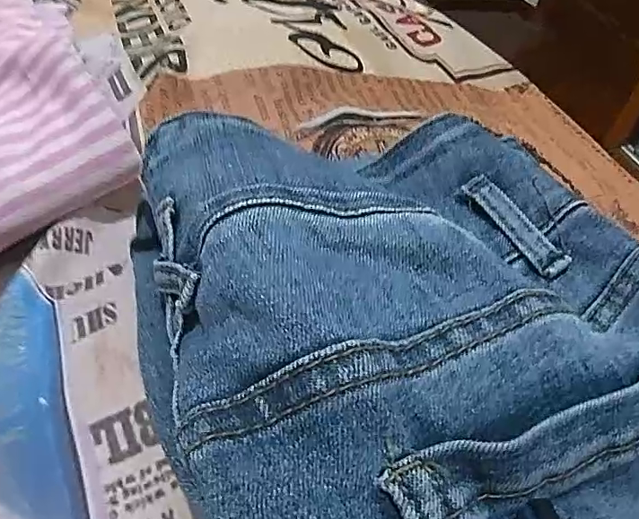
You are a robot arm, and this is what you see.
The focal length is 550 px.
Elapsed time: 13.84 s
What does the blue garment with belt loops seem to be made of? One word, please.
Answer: Denim
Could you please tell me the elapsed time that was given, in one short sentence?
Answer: The elapsed time given is 13.84 s.
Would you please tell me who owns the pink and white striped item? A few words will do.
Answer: Can't tell from the photo.
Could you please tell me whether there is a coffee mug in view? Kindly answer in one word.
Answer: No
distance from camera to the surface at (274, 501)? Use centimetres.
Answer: It's 9.6cm away.
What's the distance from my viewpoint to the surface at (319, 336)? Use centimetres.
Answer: Roughly 11.6cm from the viewpoint.
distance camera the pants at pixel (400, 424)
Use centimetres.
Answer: That's 10.6cm.
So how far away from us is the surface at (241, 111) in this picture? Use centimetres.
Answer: I'd estimate 36.7cm.
